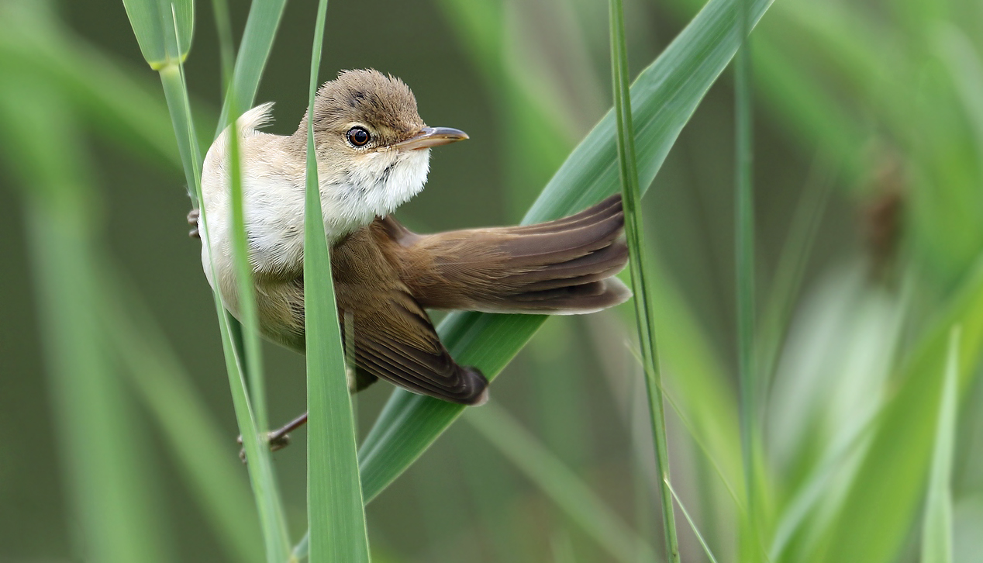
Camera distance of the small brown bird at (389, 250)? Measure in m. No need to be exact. 0.30 m from the camera.
